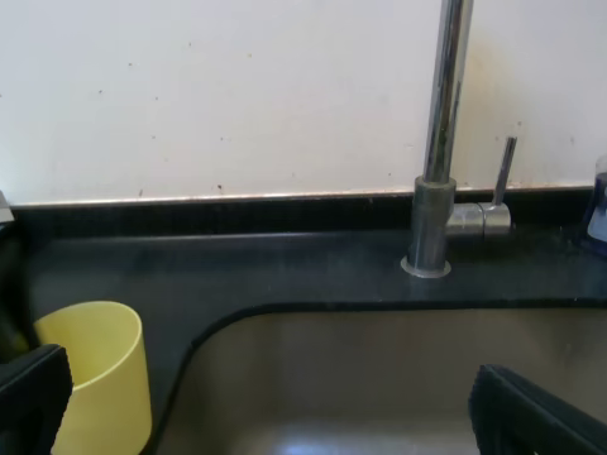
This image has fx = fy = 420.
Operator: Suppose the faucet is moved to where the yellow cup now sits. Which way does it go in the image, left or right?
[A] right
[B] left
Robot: B
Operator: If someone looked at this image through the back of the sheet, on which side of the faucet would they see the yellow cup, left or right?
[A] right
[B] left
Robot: A
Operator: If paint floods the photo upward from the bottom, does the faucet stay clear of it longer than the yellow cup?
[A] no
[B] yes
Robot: B
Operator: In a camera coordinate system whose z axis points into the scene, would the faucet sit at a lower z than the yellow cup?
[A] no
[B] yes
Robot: A
